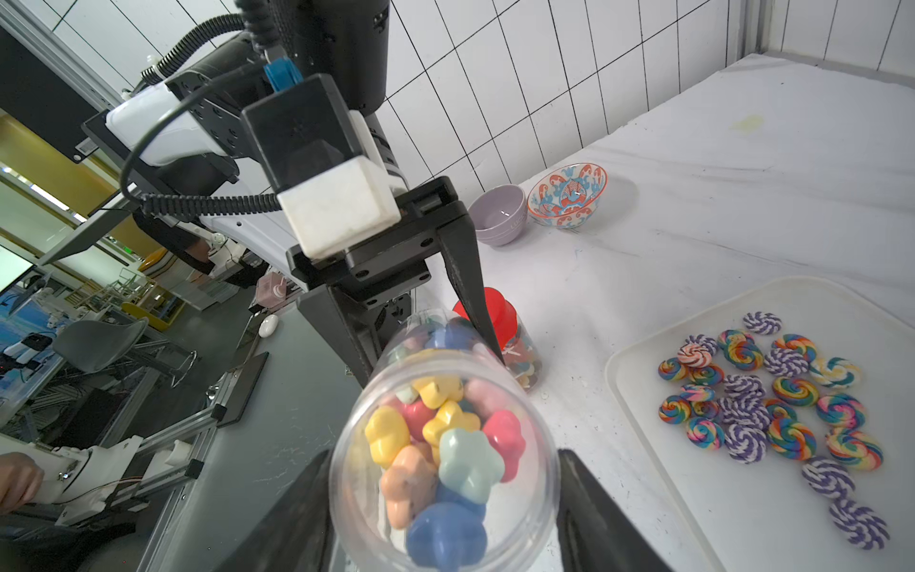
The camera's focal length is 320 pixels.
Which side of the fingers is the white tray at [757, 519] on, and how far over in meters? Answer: 0.236 m to the right
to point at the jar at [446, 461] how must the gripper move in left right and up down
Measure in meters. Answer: 0.000 m to the left, 0.012 m up
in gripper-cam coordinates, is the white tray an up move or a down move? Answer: Down
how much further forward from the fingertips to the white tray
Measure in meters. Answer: Around 0.082 m
